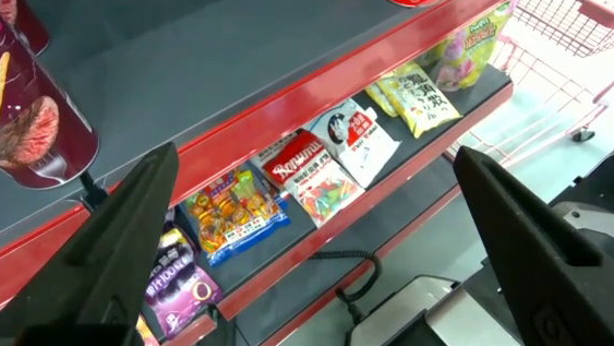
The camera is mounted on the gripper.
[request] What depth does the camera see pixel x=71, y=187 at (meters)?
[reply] 0.25 m
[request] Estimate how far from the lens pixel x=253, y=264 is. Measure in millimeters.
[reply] 647 mm
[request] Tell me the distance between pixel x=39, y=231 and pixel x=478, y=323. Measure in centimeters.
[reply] 35 cm
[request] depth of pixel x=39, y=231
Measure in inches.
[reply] 9 in
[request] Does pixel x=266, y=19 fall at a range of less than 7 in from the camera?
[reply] nope
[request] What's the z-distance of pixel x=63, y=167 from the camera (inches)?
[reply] 10 in
